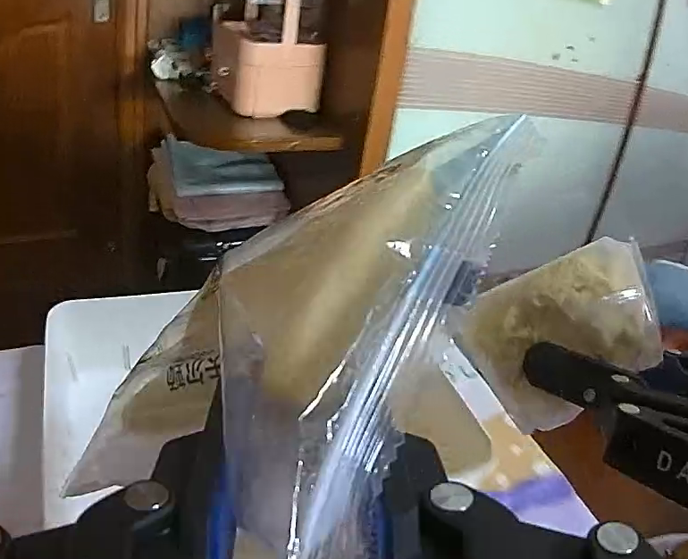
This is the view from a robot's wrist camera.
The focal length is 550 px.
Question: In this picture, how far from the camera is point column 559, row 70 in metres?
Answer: 1.06

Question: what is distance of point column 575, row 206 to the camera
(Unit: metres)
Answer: 1.34

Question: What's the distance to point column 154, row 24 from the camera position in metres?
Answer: 1.22

